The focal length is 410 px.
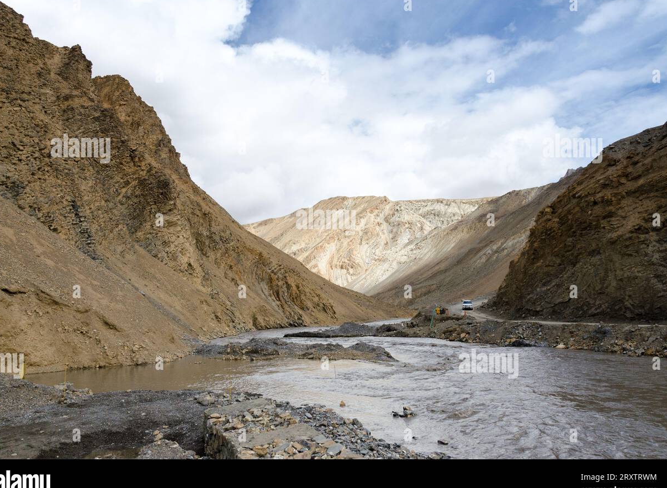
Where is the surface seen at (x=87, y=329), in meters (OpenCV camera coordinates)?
(-9.46, 3.28, 15.53)

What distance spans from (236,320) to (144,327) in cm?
1826

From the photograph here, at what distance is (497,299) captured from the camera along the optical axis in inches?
1787

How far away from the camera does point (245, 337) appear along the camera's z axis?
33.0m

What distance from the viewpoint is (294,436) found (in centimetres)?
625

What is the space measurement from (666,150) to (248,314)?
35.1 m

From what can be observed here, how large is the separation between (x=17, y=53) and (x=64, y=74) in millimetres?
5251

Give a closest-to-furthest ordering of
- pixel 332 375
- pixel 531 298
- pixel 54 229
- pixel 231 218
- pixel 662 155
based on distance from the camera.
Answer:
1. pixel 332 375
2. pixel 54 229
3. pixel 662 155
4. pixel 531 298
5. pixel 231 218

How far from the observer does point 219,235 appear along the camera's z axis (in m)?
46.4

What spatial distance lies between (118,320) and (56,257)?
3.75 meters

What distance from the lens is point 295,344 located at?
27.2 meters

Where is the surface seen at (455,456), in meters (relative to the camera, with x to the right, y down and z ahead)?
(2.12, 3.70, 7.15)

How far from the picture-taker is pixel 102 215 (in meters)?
27.3

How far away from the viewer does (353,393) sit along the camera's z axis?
12.7 m

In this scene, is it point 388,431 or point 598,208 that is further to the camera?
point 598,208

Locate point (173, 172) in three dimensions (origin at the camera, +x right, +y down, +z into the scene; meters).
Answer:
(-19.80, -8.82, 50.34)

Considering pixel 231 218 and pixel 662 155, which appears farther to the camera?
pixel 231 218

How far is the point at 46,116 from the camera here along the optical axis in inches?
1005

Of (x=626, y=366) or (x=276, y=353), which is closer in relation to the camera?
(x=626, y=366)

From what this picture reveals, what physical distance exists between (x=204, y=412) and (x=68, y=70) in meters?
33.9

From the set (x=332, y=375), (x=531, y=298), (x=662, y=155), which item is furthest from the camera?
(x=531, y=298)

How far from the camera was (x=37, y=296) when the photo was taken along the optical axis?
47.2 feet

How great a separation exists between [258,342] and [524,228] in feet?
229
